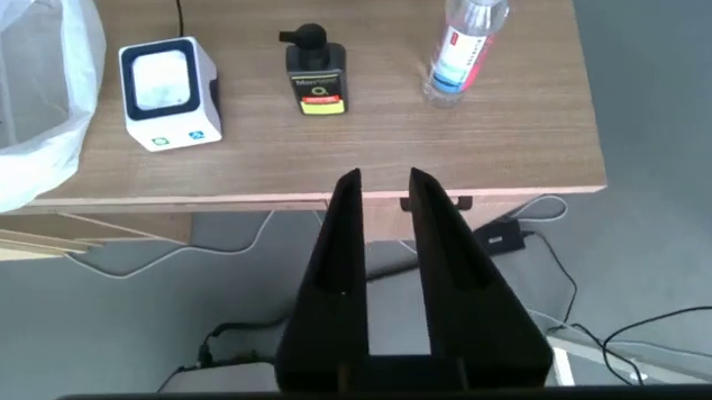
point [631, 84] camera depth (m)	1.287
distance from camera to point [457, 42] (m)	0.353
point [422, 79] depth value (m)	0.495
